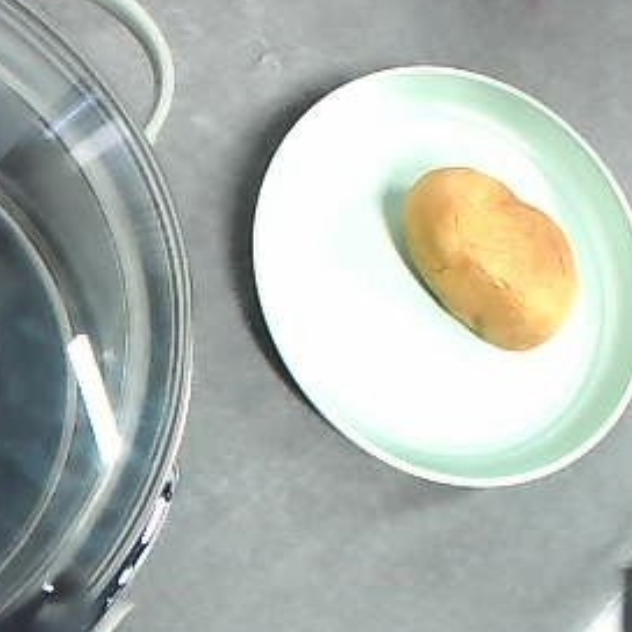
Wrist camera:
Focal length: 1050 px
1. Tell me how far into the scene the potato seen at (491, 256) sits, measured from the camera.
18.7 inches
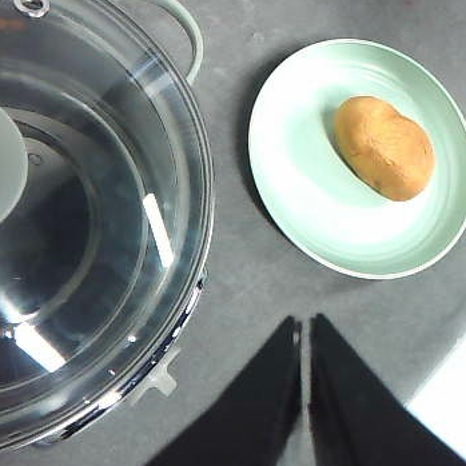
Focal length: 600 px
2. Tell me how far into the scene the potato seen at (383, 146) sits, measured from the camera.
18.8 inches
